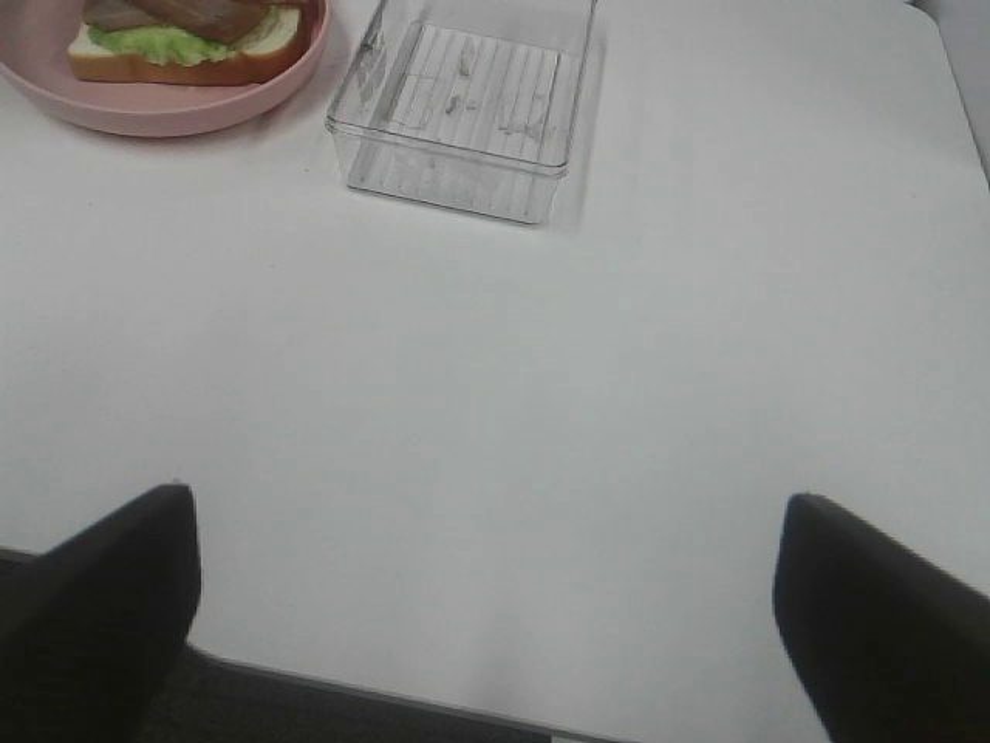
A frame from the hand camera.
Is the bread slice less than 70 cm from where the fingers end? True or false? true
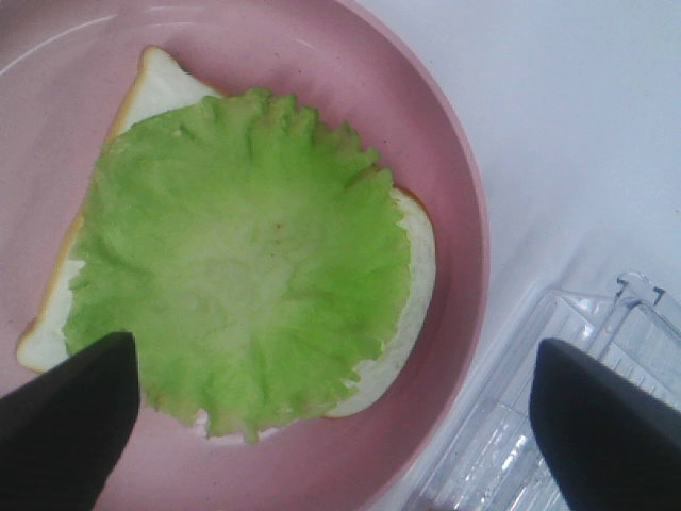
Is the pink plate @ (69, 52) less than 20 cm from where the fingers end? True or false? true
